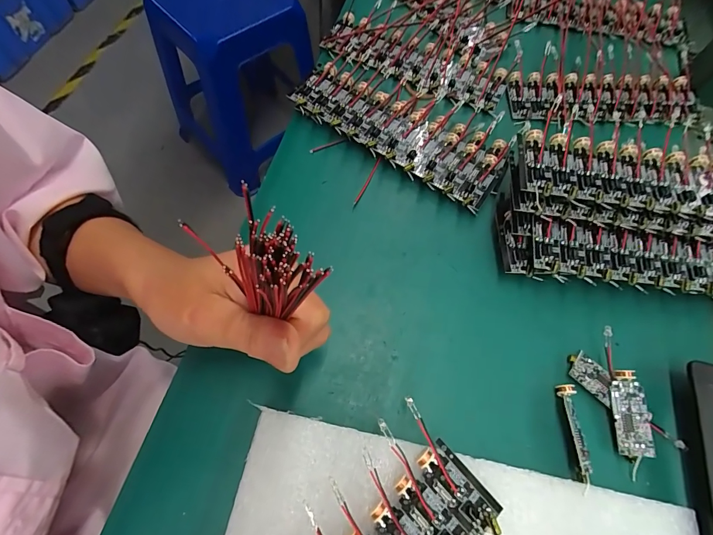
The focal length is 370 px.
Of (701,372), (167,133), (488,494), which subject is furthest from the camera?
(167,133)

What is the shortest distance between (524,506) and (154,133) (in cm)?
197.1

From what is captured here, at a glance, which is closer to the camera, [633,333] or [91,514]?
[633,333]

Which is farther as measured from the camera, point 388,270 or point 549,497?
point 388,270

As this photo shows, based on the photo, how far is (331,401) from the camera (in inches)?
8.00

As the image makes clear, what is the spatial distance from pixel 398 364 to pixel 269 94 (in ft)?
4.561

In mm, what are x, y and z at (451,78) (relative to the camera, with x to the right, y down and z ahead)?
(79, -158, 308)

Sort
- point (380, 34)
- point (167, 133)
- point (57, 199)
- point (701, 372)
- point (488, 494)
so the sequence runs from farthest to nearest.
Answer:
1. point (167, 133)
2. point (380, 34)
3. point (57, 199)
4. point (701, 372)
5. point (488, 494)

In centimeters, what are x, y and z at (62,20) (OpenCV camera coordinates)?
(-111.9, -94.0, 140.8)

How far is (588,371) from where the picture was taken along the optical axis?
8.25 inches

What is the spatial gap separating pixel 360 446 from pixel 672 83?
38.0 centimetres

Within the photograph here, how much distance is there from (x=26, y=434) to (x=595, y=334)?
1.006 ft

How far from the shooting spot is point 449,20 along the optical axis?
12.95 inches

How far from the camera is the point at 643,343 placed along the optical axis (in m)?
0.224

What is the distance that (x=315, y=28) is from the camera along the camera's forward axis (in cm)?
108.4

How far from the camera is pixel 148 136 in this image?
1.701 meters

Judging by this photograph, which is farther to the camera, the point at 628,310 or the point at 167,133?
the point at 167,133

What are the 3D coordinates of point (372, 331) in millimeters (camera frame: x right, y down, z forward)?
(9, 38, 221)

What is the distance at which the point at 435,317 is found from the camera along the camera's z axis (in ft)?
0.746

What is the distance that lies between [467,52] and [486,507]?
33.2 centimetres

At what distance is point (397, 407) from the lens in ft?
0.672

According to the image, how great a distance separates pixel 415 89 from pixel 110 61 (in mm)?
1806

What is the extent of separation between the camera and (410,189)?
0.260 meters
